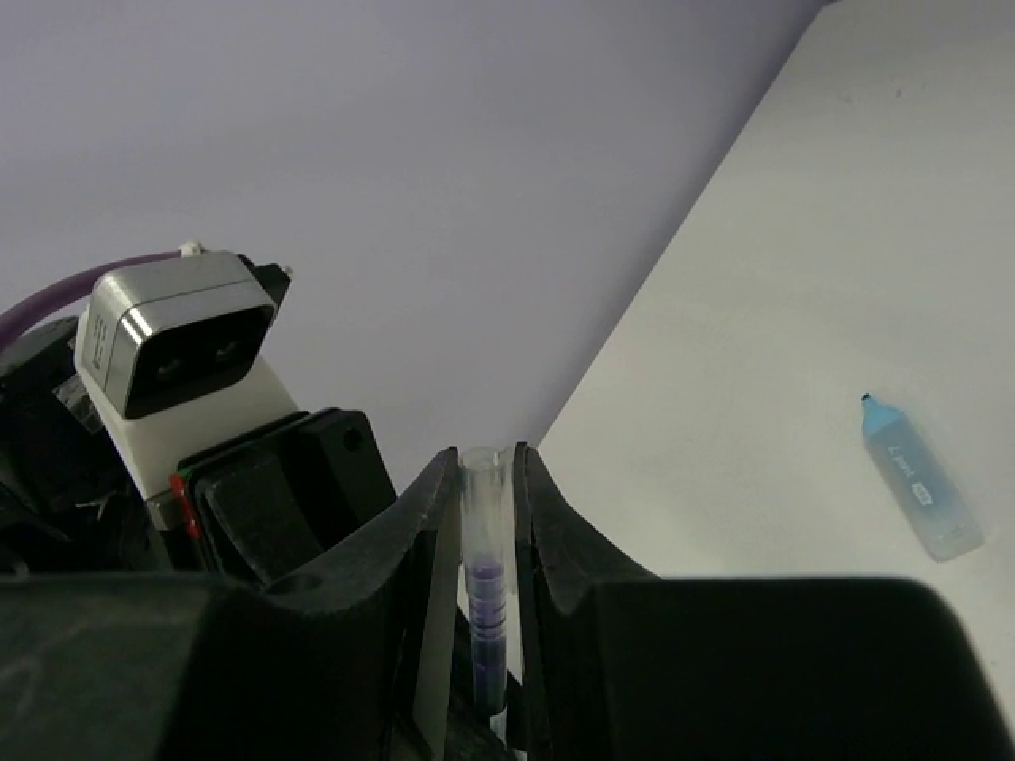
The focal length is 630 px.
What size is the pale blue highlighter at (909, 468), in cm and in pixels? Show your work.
Physical span ≈ 9.6 cm
Opposite edges: (864, 397), (962, 553)
Span in the image = √((962 − 864)² + (553 − 397)²) = 184 px
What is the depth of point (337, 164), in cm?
56.1
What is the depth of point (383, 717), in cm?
6.4
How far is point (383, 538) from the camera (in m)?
0.093
